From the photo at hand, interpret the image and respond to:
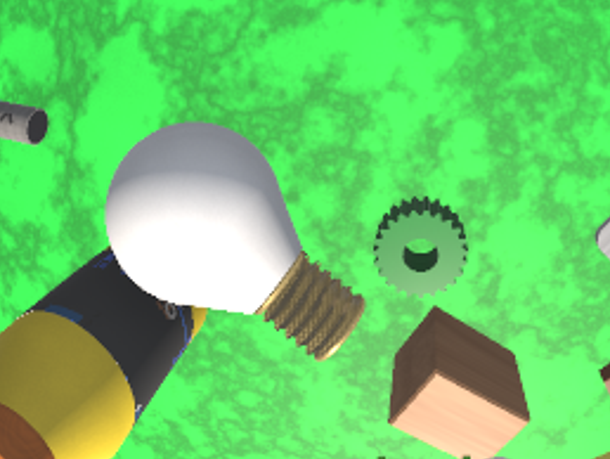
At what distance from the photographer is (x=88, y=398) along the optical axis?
130 mm

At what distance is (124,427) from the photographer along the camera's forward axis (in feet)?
0.463

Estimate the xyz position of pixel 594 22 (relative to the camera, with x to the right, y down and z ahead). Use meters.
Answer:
(0.088, -0.067, 0.139)

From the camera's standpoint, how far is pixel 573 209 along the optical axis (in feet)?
0.529

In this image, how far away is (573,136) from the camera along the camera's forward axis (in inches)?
6.03

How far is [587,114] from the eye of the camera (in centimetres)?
15.0

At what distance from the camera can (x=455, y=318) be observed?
183mm

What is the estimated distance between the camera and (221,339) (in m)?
0.210

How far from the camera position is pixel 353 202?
178mm
